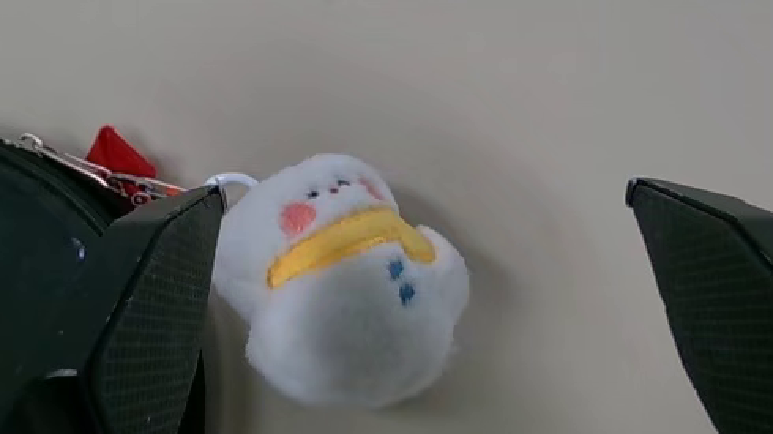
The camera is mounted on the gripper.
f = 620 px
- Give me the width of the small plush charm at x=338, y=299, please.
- Approx. 6.3 cm
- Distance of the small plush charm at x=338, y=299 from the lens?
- Approx. 13.5 cm
